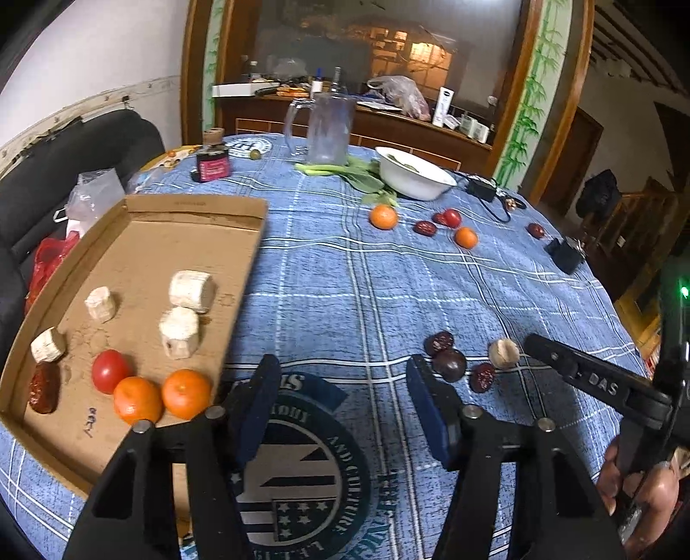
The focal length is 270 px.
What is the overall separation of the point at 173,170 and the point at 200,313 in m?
0.36

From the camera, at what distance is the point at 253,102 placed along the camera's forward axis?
85.8 centimetres

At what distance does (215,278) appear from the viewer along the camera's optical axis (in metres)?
0.23

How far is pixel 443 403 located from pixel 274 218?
292mm

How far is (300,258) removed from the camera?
0.26 metres

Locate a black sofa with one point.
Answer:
[86, 147]

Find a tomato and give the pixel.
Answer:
(110, 371)

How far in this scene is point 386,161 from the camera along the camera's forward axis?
39.0cm

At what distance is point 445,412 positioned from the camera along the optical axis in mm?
73

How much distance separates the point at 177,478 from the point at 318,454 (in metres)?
0.09

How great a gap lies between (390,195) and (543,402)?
14.48 inches

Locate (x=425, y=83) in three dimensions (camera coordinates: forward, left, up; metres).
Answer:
(0.807, -0.339, 0.851)

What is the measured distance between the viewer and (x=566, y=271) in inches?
14.71

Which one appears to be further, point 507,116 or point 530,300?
point 507,116

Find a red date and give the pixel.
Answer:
(43, 387)

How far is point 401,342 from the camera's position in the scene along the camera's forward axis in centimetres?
21.4

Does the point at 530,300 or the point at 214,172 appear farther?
the point at 214,172

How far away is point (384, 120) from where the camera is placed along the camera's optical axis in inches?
31.85

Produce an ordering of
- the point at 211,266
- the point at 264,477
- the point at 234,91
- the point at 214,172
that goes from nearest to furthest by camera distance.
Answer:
the point at 264,477, the point at 211,266, the point at 214,172, the point at 234,91

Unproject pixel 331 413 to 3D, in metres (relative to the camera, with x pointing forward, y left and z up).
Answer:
(0.163, 0.008, -0.082)

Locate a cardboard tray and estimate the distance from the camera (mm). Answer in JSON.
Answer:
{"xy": [142, 241], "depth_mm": 236}
